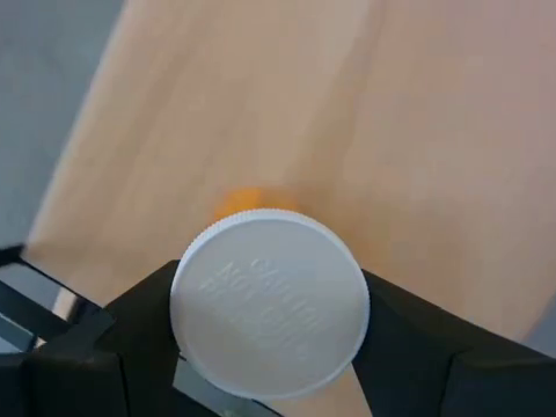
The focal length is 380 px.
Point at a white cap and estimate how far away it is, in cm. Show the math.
Position in the image: (271, 301)
Opposite edges: (170, 304), (368, 304)
Span in the image = 368 - 170 = 198 px
Real span ≈ 4.4 cm
Distance from the camera = focal length × real span / span in the image = 380 × 4.4 / 198 = 8.4 cm
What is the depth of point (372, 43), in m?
0.135
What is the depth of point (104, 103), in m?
0.158
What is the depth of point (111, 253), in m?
0.164
